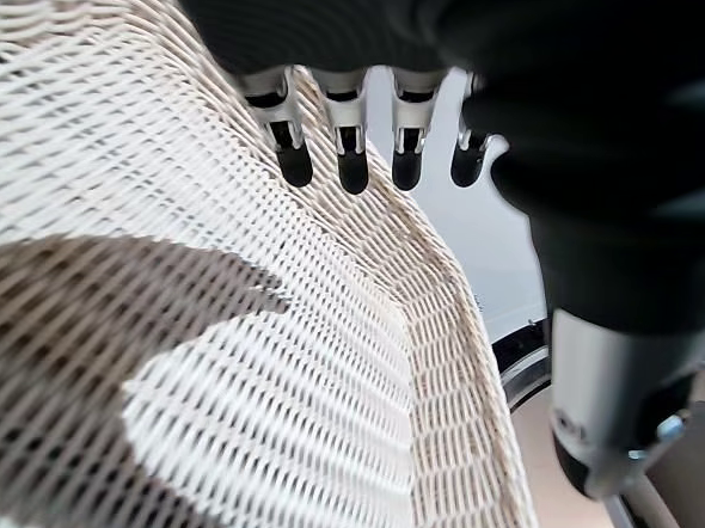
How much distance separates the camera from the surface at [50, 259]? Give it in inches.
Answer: Somewhere near 5 inches.
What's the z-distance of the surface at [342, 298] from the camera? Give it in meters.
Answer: It's about 0.25 meters away.
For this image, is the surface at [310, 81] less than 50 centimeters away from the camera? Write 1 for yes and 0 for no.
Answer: 1
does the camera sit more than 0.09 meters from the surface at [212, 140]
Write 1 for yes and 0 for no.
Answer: 1
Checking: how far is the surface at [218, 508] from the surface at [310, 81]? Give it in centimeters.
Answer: Just about 22 centimeters.
